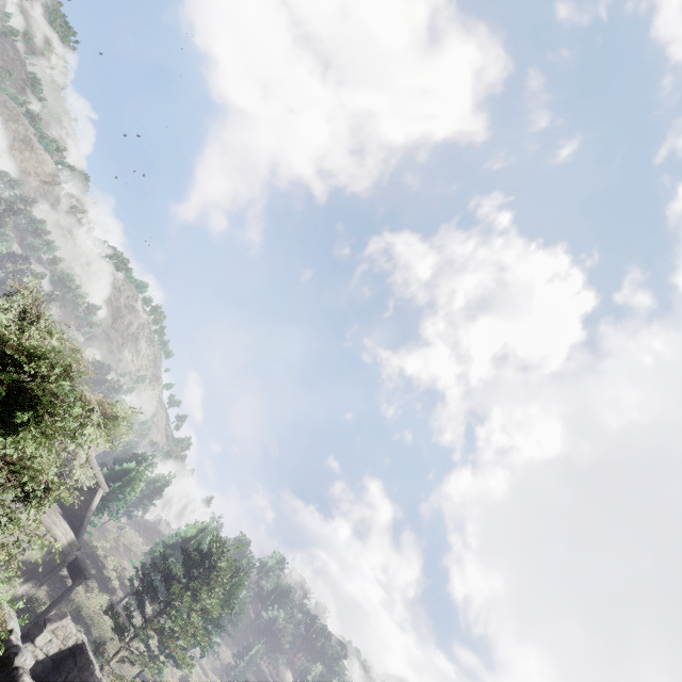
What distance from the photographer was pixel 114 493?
102 ft

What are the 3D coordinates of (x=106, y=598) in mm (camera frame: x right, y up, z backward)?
(-23837, -26107, -34594)

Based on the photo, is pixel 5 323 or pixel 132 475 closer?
pixel 5 323

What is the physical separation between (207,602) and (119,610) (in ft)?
81.6

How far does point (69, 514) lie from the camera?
23688 mm

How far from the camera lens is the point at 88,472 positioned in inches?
579

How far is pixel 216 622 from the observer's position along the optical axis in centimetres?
2667

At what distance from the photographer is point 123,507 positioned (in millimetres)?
32625

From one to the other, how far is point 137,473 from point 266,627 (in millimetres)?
63132

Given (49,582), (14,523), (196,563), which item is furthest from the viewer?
(49,582)

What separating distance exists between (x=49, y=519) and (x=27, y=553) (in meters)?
1.82

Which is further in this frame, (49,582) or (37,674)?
(49,582)

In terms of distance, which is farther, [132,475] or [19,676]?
[132,475]

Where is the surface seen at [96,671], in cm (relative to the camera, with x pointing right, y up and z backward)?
(-780, -1055, -1088)

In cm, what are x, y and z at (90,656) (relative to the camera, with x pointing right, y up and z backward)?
(-829, -1044, -1127)

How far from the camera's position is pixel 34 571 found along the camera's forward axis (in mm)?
19531

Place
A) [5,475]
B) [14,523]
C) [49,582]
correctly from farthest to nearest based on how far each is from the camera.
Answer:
[49,582] > [14,523] > [5,475]

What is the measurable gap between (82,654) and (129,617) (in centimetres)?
1123

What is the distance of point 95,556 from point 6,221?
67198 millimetres

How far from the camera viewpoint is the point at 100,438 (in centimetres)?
670

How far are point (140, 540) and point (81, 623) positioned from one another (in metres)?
56.9

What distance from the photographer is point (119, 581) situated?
43125 millimetres

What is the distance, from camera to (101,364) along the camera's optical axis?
7969cm
